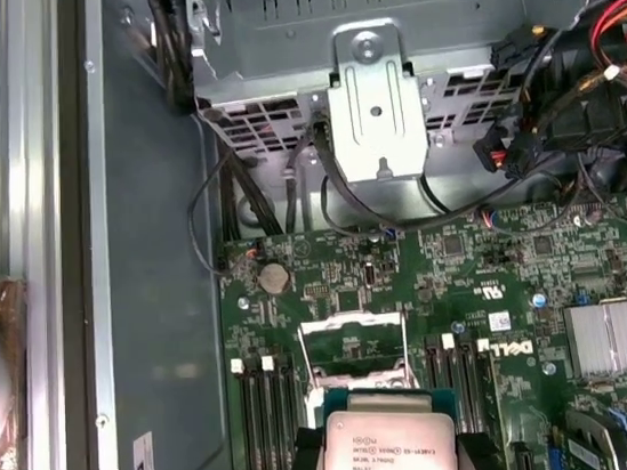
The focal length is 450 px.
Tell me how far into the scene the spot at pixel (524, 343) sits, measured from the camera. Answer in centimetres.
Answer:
Somewhere near 29.1 centimetres.
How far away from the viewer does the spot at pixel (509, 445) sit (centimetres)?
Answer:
Maybe 28.4 centimetres.
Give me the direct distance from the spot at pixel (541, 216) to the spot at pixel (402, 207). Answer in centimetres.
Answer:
I get 9.4 centimetres.
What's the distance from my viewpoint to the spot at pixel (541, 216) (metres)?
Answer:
It's about 0.298 metres away.
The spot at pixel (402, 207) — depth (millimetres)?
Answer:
I'd estimate 305 millimetres.
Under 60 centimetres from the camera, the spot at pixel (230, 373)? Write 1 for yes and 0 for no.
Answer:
1
